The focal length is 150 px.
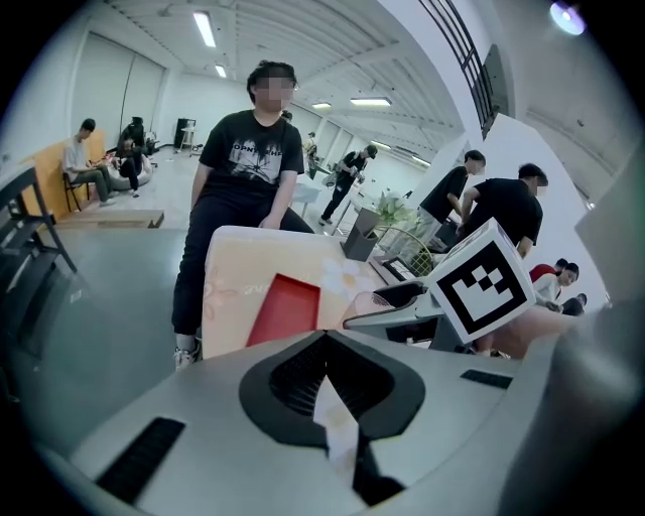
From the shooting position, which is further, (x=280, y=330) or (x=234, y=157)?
(x=234, y=157)

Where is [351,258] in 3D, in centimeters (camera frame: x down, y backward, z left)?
(0.4, -50.4, -9.2)

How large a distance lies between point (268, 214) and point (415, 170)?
16.430 feet

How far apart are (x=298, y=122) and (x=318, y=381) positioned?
6.460m

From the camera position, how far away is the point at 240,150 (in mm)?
561

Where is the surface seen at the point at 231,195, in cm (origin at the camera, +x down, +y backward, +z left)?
(-28.2, -59.8, 41.8)

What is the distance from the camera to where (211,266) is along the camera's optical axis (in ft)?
0.865

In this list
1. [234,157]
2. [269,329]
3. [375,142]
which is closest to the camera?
[269,329]

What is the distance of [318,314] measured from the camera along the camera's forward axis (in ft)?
0.965

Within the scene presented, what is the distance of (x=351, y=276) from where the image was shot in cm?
43.3

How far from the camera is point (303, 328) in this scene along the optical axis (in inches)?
10.13

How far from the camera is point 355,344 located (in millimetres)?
82

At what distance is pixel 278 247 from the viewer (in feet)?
1.308

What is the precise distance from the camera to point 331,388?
0.630 feet

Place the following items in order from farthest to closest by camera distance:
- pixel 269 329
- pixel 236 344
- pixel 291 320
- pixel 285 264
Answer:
pixel 285 264 → pixel 291 320 → pixel 269 329 → pixel 236 344

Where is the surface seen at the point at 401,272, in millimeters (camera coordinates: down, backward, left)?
(53, -484, -265)

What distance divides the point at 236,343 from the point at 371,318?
19.4cm

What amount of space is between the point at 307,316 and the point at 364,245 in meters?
0.306

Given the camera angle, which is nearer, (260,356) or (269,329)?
(260,356)

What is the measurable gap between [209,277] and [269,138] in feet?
2.307

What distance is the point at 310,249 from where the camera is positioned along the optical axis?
0.454m

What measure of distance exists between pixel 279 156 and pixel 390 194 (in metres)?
0.560
